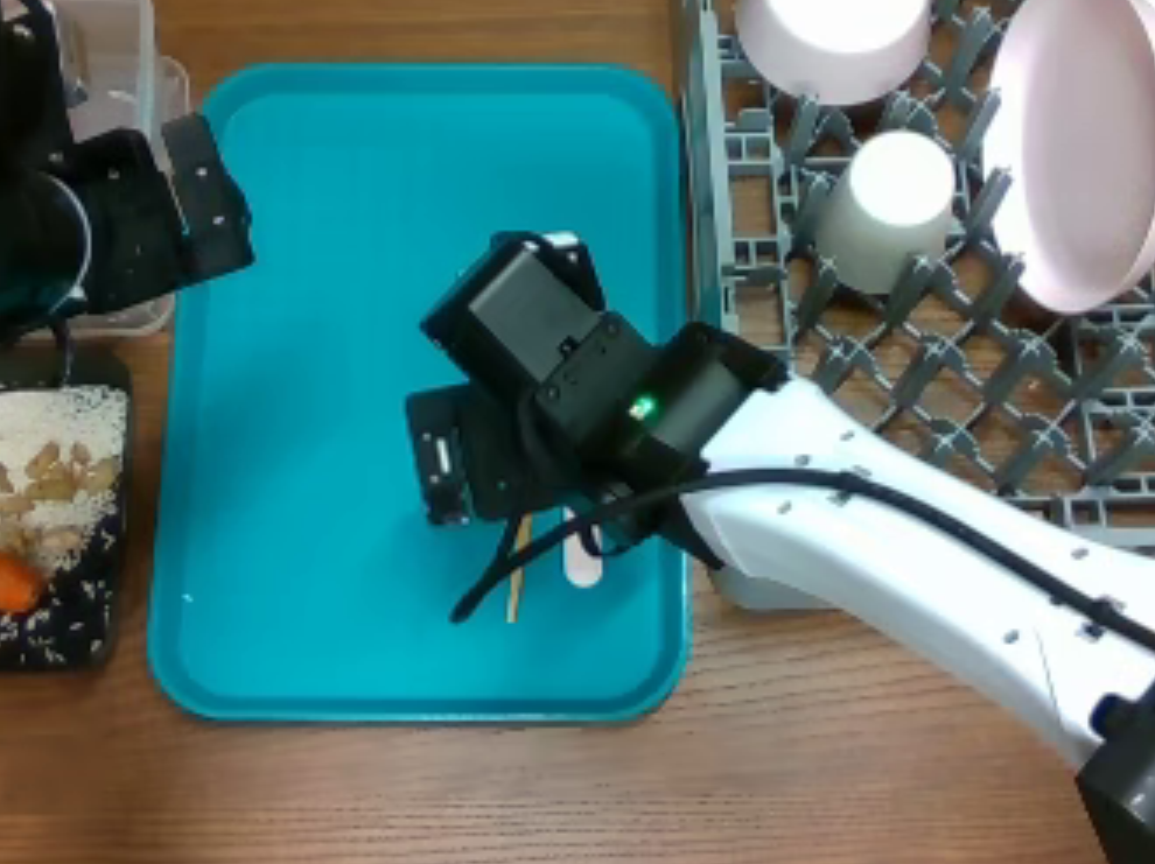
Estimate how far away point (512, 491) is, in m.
0.756
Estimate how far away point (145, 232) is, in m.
0.644
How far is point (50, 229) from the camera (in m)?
0.599
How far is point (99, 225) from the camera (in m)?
0.638
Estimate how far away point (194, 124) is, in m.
0.665
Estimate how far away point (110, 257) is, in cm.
64.8
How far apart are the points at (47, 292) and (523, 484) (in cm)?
24.7
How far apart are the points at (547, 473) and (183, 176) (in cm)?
20.4
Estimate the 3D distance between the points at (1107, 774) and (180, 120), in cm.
43.9
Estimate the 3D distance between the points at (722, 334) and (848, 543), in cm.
11.1
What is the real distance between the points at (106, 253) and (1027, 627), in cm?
38.3
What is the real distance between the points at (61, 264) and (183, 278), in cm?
5.5
